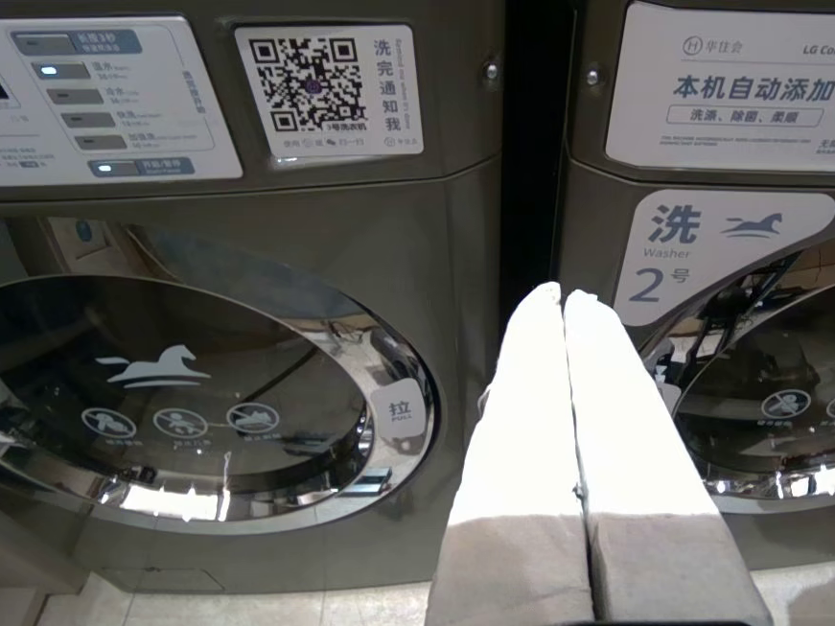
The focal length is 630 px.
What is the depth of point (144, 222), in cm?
43.9
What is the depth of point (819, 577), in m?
1.135
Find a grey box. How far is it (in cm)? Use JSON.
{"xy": [102, 142], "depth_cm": 38.6}
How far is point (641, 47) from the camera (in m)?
0.372
